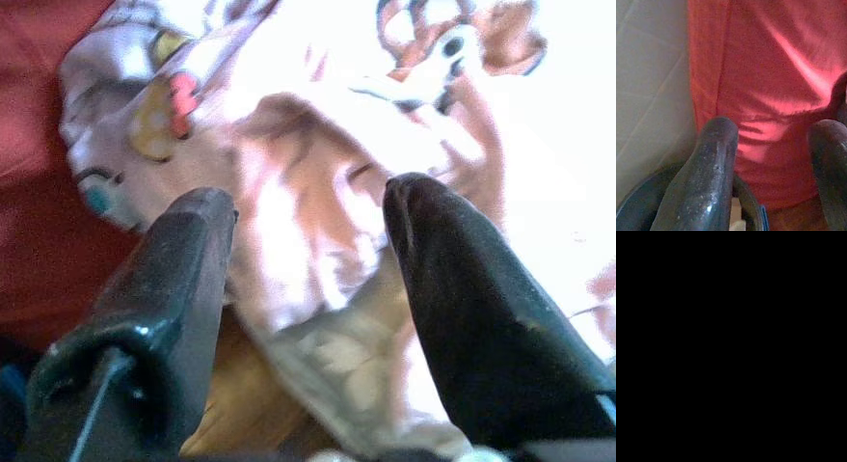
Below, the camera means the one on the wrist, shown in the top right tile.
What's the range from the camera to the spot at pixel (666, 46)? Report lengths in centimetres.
39.2 centimetres
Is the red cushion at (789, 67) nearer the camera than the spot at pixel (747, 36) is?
no
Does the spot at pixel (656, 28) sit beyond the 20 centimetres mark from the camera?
yes
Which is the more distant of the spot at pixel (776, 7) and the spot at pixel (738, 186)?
the spot at pixel (738, 186)
